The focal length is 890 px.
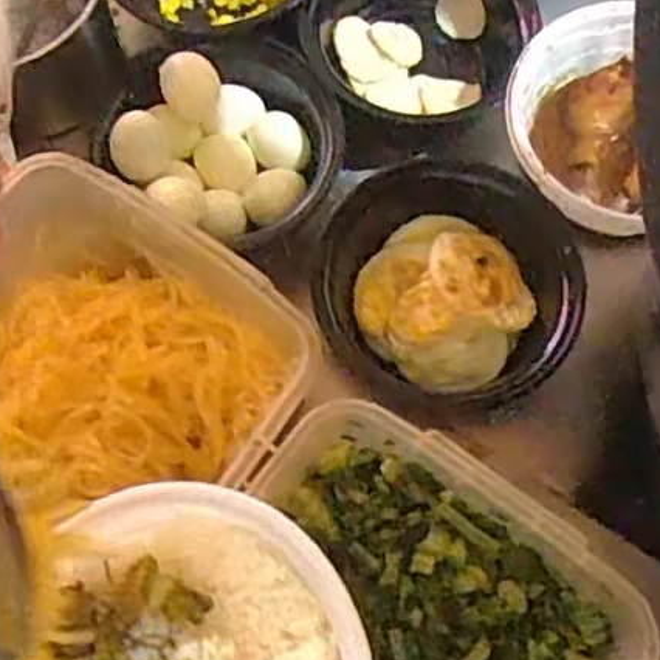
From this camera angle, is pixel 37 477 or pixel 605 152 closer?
pixel 37 477

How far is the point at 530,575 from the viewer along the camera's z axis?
1.513 feet

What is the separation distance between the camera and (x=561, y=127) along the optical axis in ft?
2.016

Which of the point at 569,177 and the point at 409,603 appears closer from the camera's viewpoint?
the point at 409,603

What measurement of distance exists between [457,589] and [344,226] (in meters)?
0.244

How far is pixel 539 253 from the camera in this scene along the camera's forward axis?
0.604 m

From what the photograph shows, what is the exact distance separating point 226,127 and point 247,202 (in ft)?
0.198

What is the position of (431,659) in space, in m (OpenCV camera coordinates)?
(0.054, 0.174, 0.476)

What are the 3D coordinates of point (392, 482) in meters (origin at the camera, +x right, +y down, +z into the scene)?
(0.035, 0.084, 0.491)

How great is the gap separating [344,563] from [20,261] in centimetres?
26.6

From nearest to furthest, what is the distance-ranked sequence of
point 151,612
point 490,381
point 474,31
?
point 151,612, point 490,381, point 474,31

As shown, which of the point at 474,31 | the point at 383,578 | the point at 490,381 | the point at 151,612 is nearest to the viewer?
the point at 151,612

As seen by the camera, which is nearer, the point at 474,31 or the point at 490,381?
the point at 490,381

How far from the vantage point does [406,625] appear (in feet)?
1.559

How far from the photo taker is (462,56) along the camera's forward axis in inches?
26.54

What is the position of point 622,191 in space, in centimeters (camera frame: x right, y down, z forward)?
(20.4, -9.7, 60.5)

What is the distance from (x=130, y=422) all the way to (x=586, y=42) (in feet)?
1.317

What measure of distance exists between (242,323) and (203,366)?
3.6 cm

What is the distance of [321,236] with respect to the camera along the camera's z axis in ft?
1.926

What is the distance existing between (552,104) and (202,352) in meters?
0.304

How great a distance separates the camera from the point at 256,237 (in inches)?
22.36

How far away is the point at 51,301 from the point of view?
1.718 ft

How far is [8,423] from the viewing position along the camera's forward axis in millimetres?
479
